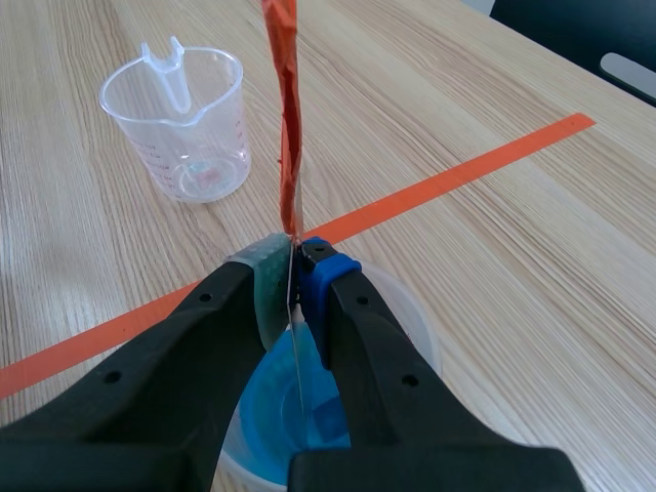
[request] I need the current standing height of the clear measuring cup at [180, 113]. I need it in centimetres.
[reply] It's 8.9 cm tall.
